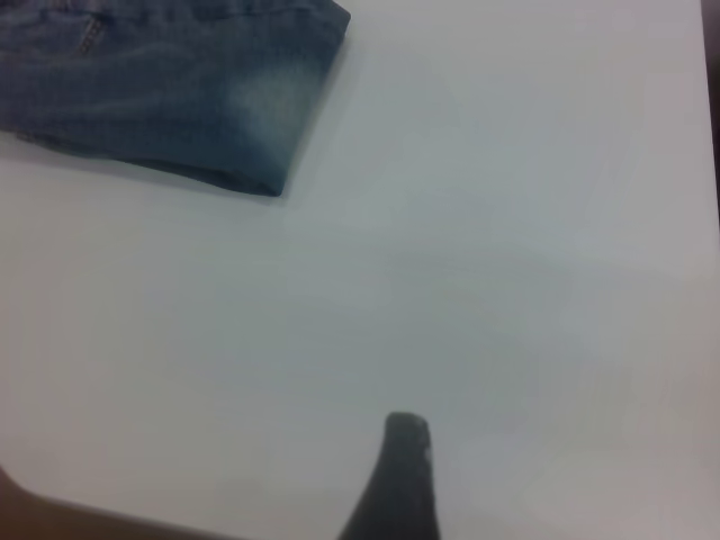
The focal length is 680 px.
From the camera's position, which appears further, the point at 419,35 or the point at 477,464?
the point at 419,35

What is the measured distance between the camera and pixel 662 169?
1.596 feet

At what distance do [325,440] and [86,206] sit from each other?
231mm

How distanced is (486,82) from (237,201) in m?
0.212

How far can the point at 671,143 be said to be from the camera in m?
0.498

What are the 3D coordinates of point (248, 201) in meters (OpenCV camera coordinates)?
(-0.073, -0.051, 0.469)

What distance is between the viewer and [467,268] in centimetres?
44.7

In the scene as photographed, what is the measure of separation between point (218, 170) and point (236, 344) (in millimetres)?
130

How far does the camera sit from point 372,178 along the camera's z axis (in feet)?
1.576

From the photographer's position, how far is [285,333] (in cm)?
42.5

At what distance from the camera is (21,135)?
490 mm

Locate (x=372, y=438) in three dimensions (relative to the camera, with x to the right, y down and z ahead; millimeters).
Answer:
(11, 93, 394)

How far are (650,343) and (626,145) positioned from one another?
155 millimetres

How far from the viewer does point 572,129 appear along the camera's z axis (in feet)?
1.651

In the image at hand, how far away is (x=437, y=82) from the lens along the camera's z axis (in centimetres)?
52.4

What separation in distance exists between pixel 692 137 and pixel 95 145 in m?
0.426

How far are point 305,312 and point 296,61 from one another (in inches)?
7.81

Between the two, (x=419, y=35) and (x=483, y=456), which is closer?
(x=483, y=456)

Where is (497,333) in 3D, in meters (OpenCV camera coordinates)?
(0.089, 0.036, 0.425)

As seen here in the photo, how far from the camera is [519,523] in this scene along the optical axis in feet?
1.219
